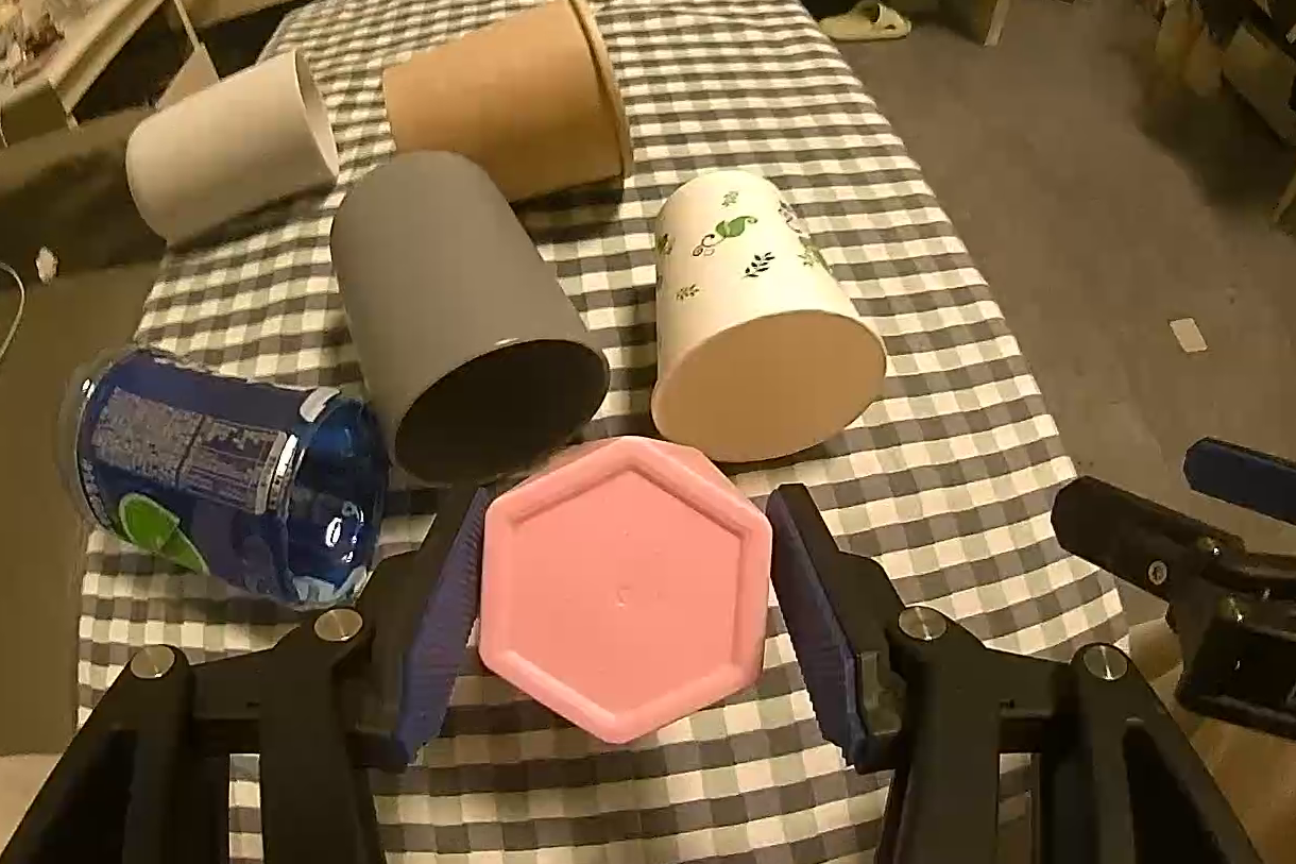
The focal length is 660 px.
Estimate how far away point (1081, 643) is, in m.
0.164
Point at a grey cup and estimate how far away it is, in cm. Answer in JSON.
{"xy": [461, 319], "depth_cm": 16.8}
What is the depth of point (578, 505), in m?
0.100
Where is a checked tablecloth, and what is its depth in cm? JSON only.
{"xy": [926, 457], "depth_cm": 21.0}
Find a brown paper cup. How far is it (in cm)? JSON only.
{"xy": [501, 105], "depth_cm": 22.8}
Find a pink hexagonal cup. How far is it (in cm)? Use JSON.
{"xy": [625, 583], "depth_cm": 9.2}
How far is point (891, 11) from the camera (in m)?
1.314
